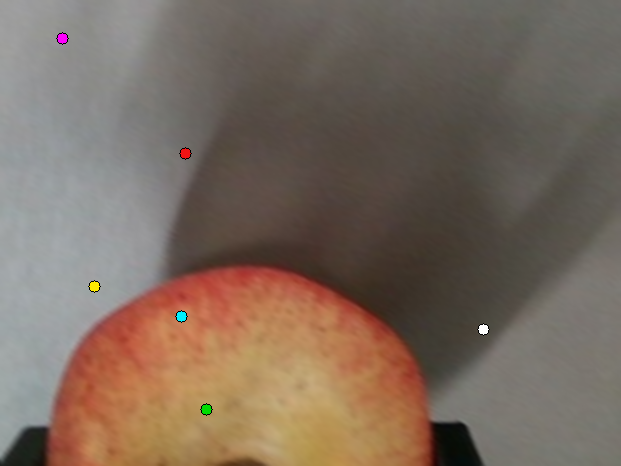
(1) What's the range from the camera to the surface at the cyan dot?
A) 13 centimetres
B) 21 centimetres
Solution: A
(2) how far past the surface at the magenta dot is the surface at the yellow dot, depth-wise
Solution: 3 centimetres
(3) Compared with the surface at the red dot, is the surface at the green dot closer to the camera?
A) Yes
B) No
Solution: A
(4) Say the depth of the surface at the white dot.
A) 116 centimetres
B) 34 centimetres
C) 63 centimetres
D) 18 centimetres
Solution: D
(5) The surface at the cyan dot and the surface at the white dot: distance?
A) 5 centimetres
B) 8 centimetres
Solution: B
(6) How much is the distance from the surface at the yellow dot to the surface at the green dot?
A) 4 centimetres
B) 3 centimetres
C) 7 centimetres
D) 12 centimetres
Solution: C
